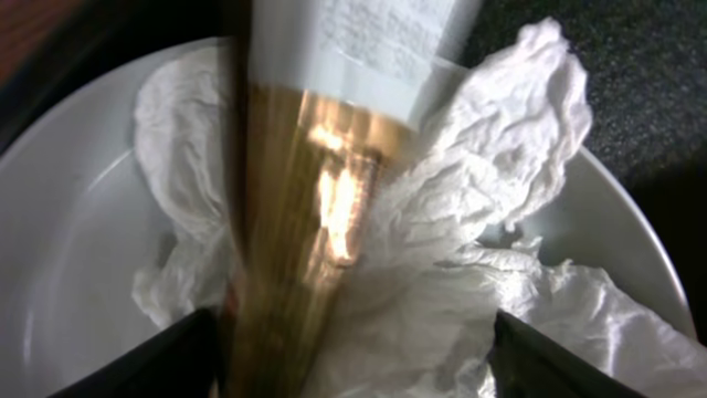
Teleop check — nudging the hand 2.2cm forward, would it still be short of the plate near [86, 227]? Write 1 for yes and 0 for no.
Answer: 0
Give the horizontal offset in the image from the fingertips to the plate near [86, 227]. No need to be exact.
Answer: 7cm left
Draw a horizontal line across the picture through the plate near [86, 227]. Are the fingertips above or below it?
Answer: below
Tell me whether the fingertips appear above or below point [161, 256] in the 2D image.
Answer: below
